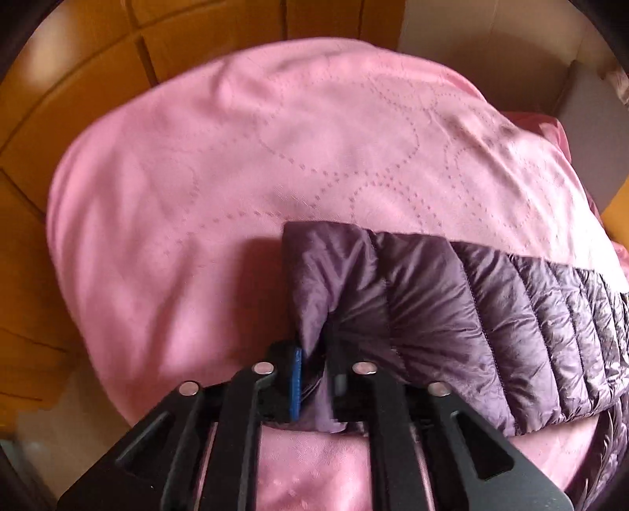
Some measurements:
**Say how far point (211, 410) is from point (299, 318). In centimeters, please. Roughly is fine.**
about 6 centimeters

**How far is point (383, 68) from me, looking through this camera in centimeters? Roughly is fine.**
about 25 centimeters

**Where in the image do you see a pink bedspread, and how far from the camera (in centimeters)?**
(236, 157), 18 centimeters

